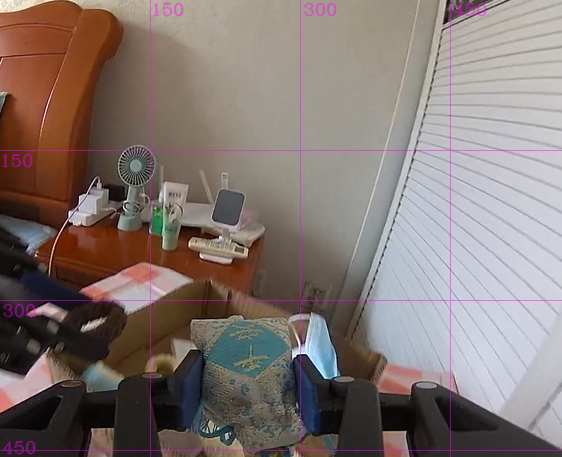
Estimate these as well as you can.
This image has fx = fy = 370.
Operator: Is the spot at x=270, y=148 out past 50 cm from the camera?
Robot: yep
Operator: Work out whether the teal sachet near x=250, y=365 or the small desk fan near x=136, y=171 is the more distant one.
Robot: small desk fan
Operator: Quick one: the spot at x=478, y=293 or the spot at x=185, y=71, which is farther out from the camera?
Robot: spot at x=185, y=71
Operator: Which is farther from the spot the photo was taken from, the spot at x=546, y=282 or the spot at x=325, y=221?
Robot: spot at x=325, y=221
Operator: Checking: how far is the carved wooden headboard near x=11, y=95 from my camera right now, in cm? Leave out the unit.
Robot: 80.6
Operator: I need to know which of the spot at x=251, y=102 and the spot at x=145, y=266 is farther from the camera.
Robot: spot at x=251, y=102
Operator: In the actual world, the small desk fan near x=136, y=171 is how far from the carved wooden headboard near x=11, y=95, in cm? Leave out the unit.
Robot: 47.2
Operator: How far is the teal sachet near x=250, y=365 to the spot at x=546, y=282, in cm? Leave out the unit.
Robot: 38.8
